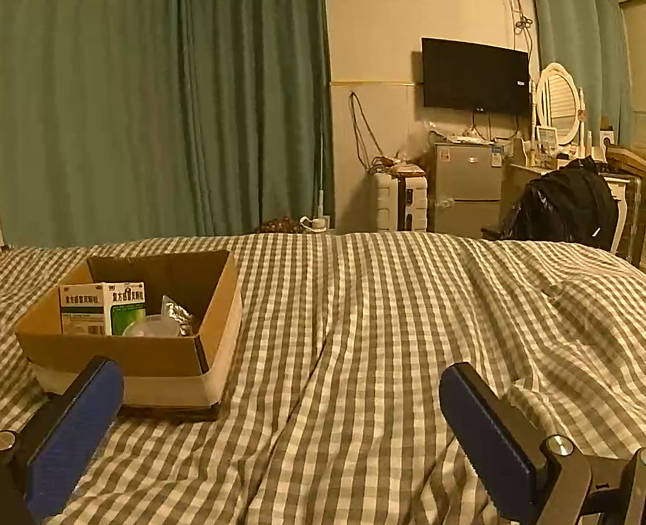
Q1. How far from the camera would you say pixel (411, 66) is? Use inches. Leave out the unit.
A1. 80.9

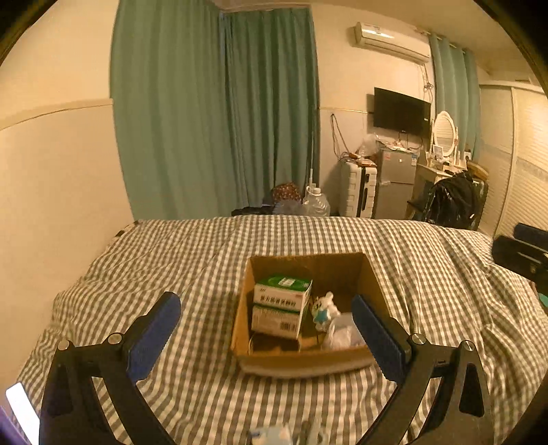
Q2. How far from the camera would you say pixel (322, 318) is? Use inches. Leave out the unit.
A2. 13.0

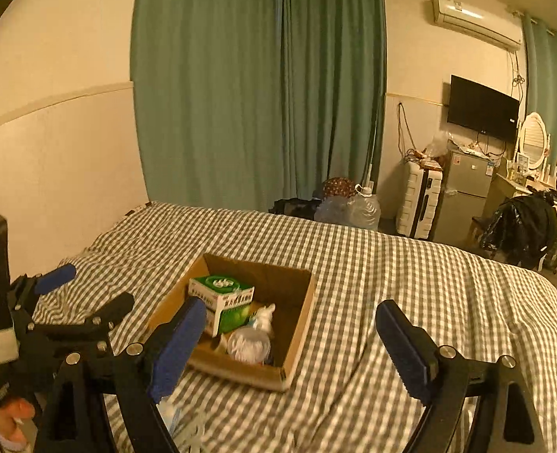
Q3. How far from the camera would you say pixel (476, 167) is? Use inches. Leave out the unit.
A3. 51.8

